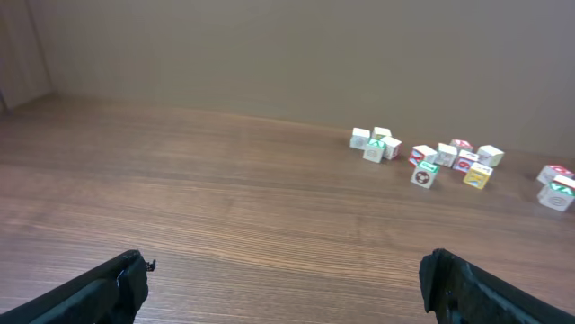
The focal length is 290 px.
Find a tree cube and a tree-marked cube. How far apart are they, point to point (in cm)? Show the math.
Tree cube: pixel (424, 153), depth ≈ 50.0 cm
Tree-marked cube: pixel (375, 145), depth ≈ 50.8 cm
Offset across the image ≈ 8.3 cm
Depth offset = 50.8 − 50.0 = 0.8 cm
Distance = √(offset across the image² + depth offset²) = √(8.3² + 0.8²) = 8.3 cm
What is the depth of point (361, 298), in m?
0.282
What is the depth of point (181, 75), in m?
0.601
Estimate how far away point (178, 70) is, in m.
0.597
